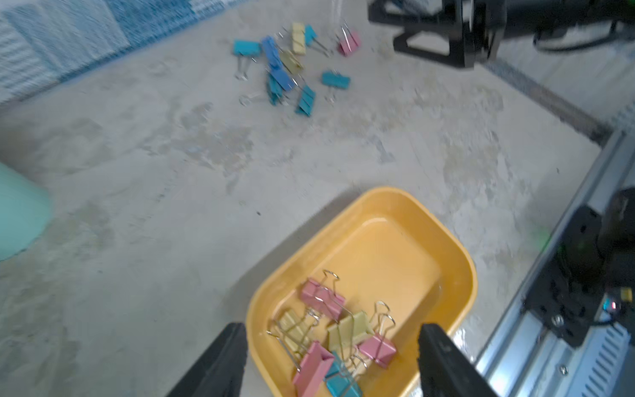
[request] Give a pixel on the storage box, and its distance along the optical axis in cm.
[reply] (x=386, y=245), 38.3 centimeters
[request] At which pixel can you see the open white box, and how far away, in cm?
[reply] not in the image
